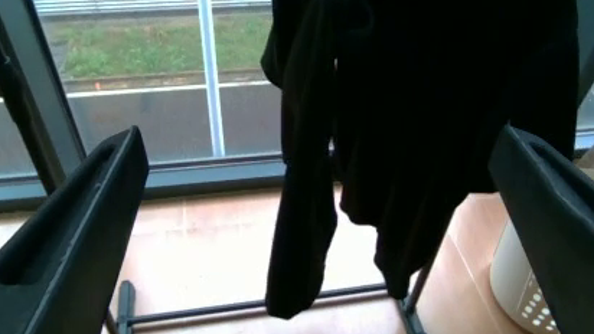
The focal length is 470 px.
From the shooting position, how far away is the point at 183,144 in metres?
1.546

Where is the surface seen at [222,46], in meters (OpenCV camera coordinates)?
(-0.210, -0.341, 1.317)

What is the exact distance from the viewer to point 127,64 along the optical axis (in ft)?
4.309

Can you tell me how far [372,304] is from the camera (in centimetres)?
130.2

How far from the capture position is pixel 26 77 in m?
1.109

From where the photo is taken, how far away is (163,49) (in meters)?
1.296

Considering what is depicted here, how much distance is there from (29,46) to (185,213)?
25.89 inches

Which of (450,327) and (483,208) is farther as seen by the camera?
(483,208)

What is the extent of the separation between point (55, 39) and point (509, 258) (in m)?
1.333

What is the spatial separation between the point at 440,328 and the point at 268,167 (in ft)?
2.374

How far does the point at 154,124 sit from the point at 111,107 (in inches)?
5.49

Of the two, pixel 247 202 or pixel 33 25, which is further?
pixel 247 202

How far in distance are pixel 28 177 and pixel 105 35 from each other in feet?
1.855

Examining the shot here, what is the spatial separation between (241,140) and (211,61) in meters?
0.303

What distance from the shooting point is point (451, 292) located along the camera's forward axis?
134.3cm

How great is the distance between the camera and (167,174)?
1545 mm

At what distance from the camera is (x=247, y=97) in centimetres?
142.6

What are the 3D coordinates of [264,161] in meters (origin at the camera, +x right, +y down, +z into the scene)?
(-0.111, -0.018, 1.603)

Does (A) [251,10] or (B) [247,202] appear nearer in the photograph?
(A) [251,10]

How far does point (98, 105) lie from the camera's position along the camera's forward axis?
139.3cm

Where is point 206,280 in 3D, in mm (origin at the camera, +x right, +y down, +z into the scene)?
(-257, 323, 1332)
